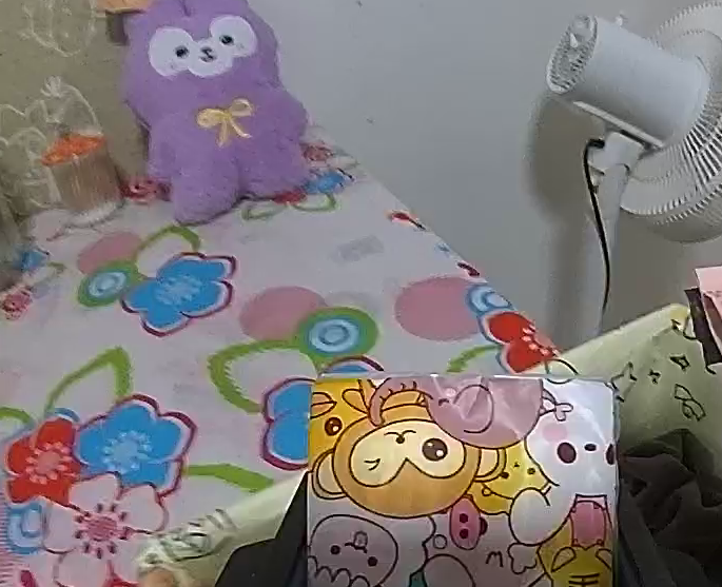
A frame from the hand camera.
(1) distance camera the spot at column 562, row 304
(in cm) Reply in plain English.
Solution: From the lens, the spot at column 562, row 304 is about 99.2 cm away.
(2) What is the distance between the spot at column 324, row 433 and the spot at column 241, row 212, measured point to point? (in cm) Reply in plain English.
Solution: From the spot at column 324, row 433 to the spot at column 241, row 212 it is 44.0 cm.
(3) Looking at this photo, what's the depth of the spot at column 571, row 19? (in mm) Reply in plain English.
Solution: Along the camera's viewing axis, the spot at column 571, row 19 is 732 mm out.
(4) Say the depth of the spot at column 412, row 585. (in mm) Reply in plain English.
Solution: The distance between the lens and the spot at column 412, row 585 is 88 mm.
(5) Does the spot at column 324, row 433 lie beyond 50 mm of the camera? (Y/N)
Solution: Y
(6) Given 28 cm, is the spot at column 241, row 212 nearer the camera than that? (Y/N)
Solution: N
